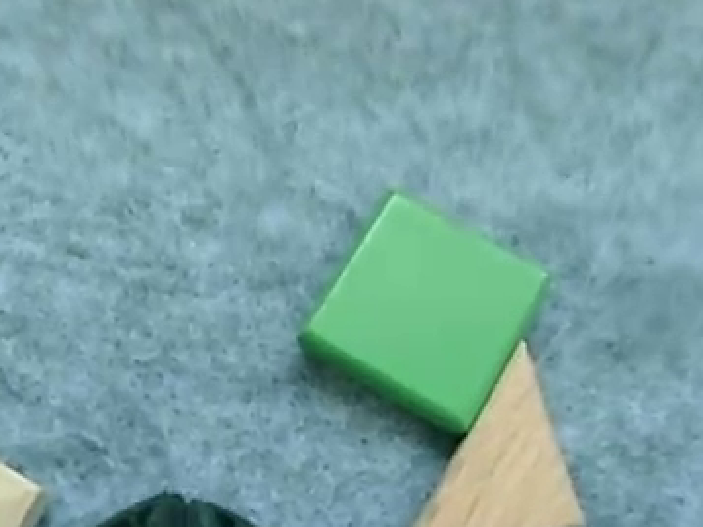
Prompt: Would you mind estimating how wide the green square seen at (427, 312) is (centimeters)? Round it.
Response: ~3 centimeters

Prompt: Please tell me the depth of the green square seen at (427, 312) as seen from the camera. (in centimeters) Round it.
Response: ~16 centimeters

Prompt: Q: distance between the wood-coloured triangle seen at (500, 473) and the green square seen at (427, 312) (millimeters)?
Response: ~32 millimeters

